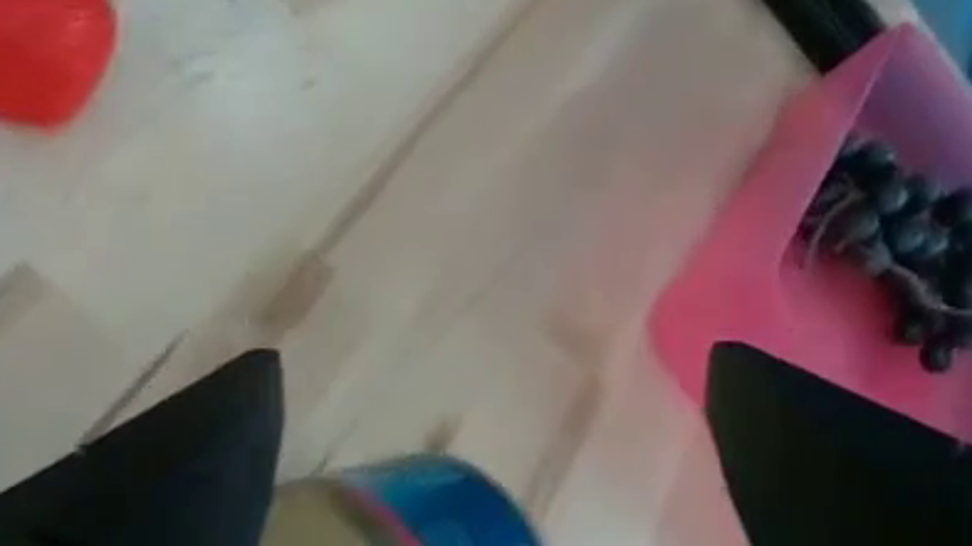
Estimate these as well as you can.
sideways and up-down end effector shift to the small red pepper: left by 4.5 inches and up by 1.3 inches
remaining stroke from the jaw tips to the small red pepper: 4.4 inches
